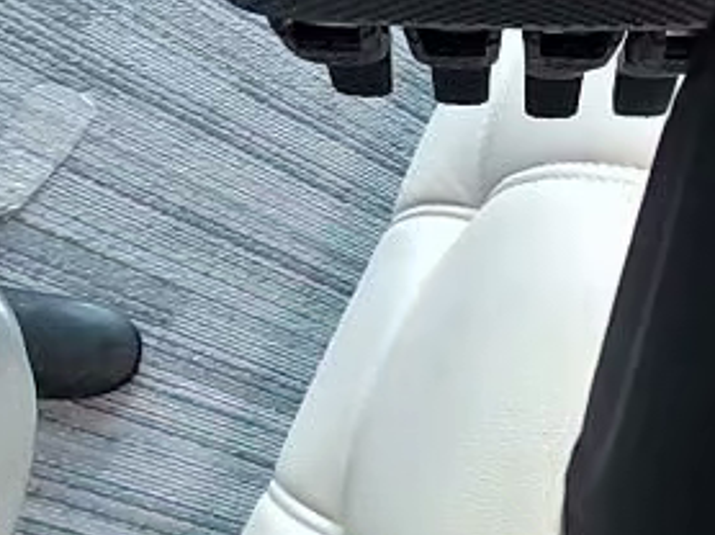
(1) please estimate depth for the surface at x=633, y=469
Report lengths in centimetres. A rough figure will do. Just the number.
Solution: 7
(2) If you stretched a string from the surface at x=70, y=11 straight to the surface at x=633, y=469, how long would it be, in centimetres? A rough figure will do. Just the number.
Solution: 63
(3) Distance between the surface at x=430, y=333 and the surface at x=117, y=78 please
Report lengths in centimetres. A rough figure will do. Just the number.
Solution: 37
(4) what is distance of the surface at x=430, y=333 to the camera
Report lengths in centimetres. A rough figure will do. Just the number.
Solution: 39
(5) Which lies at the greater depth: the surface at x=255, y=186 or the surface at x=654, y=464?
Solution: surface at x=255, y=186
(6) How far does the camera sit from the surface at x=70, y=11, in centimetres? A rough figure will do. Just the number.
Solution: 62
(7) How far is the surface at x=217, y=284 located from the surface at x=255, y=186, in centimetres? A rough figure will do. Just the number.
Solution: 8
(8) Tell me the distance from the viewpoint to the surface at x=217, y=284. Report lengths in centimetres. A rough figure will do. Just the number.
Solution: 64
